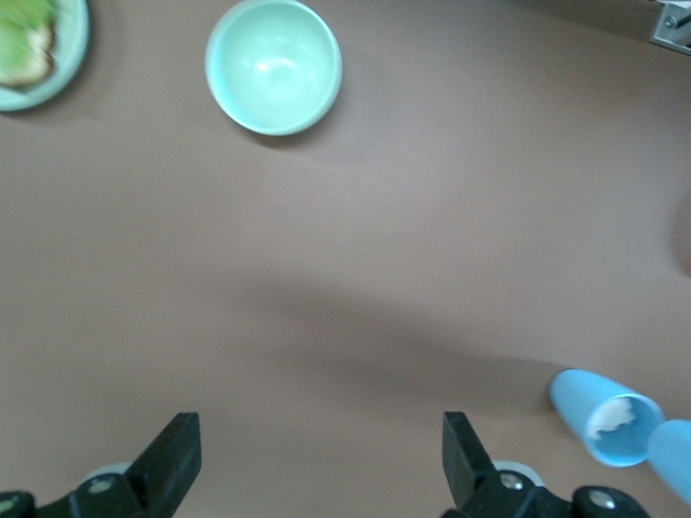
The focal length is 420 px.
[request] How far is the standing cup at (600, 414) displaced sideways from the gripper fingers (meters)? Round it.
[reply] Right 0.29 m.
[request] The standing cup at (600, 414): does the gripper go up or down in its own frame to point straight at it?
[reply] Down.
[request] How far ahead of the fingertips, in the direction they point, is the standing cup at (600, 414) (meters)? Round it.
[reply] 0.29 m.
